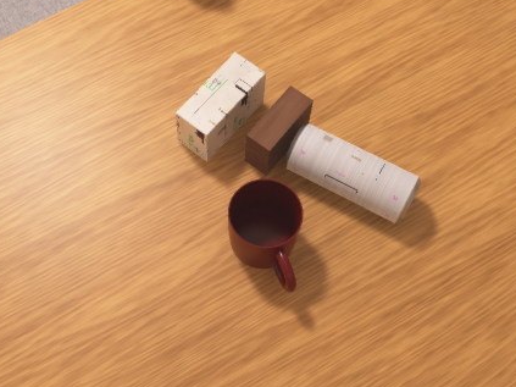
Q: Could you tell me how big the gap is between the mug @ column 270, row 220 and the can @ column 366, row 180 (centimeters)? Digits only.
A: 4
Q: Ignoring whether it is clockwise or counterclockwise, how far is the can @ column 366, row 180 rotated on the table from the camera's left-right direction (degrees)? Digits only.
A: 29
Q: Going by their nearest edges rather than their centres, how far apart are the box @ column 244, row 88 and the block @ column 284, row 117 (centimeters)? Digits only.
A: 3
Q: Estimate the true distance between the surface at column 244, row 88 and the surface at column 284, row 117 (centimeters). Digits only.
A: 5
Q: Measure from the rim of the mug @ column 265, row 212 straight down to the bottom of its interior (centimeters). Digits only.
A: 6
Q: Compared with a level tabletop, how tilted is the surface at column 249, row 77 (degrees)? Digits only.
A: 1
